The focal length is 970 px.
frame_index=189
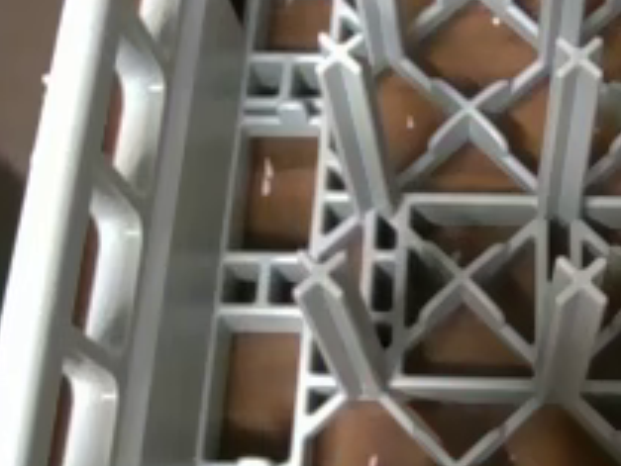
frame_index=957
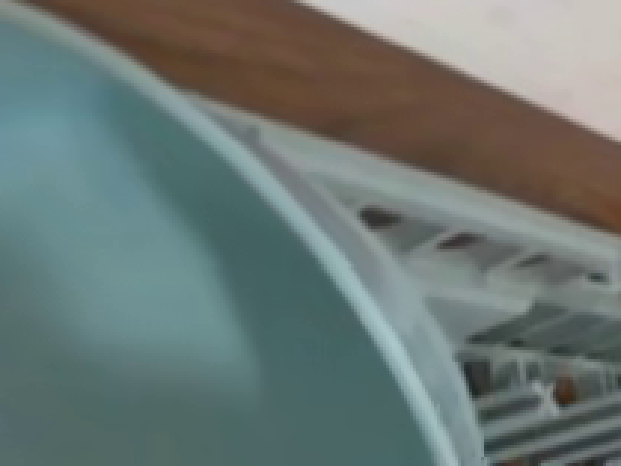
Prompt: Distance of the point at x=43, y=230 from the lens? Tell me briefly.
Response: The depth of the point at x=43, y=230 is 0.124 m.

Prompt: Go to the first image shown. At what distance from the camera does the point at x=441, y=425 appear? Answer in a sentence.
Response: The z-distance from the camera to the point at x=441, y=425 is 0.265 m.

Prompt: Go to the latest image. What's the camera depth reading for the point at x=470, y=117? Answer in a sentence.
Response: Along the camera's viewing axis, the point at x=470, y=117 is 0.499 m out.

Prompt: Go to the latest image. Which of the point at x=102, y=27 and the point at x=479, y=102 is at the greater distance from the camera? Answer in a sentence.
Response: In terms of distance to the camera, between the point at x=102, y=27 and the point at x=479, y=102 the larger belongs to the point at x=479, y=102.

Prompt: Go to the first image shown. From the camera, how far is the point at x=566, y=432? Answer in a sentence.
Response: The distance between the lens and the point at x=566, y=432 is 0.262 m.

